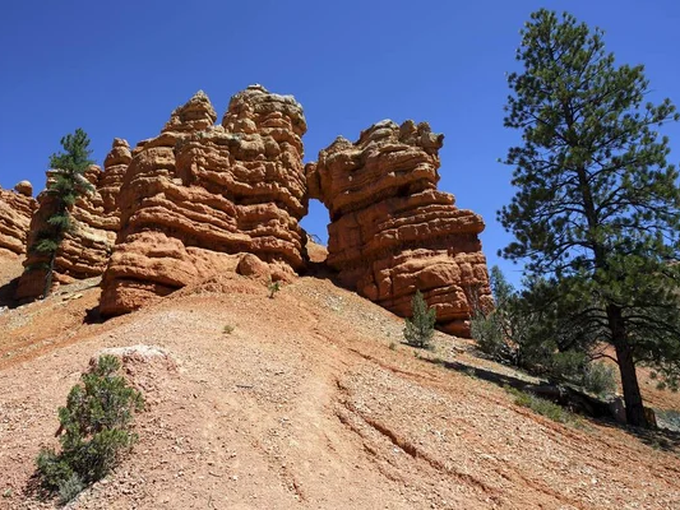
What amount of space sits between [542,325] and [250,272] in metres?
11.4

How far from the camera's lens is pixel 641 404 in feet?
46.8

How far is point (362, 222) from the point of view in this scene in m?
27.5

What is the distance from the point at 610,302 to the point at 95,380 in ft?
45.7

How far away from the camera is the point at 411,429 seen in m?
9.01

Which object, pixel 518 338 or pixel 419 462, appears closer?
pixel 419 462

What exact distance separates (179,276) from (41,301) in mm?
11491

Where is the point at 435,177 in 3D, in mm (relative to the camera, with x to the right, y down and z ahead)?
(5458, -4423, 27032)

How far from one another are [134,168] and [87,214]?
659 inches

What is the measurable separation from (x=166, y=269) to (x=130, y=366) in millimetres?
10767

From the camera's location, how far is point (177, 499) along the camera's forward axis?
6098 millimetres

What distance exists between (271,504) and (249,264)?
14.3 meters

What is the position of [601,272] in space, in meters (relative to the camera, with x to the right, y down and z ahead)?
(7.56, 0.50, 13.83)

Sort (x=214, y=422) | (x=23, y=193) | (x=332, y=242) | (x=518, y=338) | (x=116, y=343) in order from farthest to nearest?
(x=23, y=193) > (x=332, y=242) > (x=518, y=338) > (x=116, y=343) > (x=214, y=422)

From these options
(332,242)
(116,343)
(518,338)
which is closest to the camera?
(116,343)

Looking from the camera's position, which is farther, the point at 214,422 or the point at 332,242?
the point at 332,242

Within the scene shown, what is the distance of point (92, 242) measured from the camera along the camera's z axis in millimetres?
35117

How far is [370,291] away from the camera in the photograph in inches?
1000

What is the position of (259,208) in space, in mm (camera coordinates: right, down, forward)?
(-4224, -2445, 24430)

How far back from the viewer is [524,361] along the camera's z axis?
20809mm

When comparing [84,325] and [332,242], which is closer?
[84,325]

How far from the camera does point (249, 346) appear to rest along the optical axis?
1197 cm

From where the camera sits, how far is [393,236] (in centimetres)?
2574
